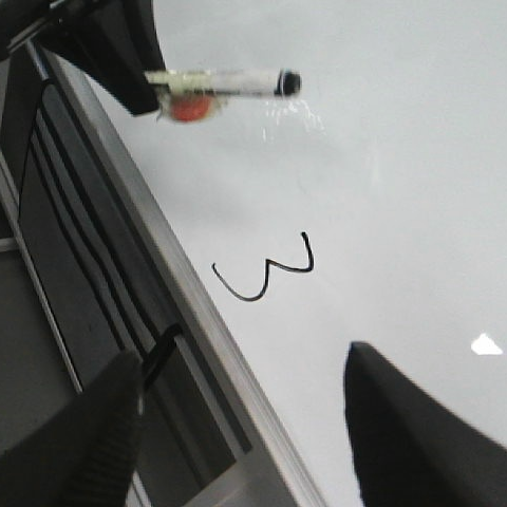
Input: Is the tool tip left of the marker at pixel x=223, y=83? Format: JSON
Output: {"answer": false}
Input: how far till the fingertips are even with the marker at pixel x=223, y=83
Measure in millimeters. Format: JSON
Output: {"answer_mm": 199}
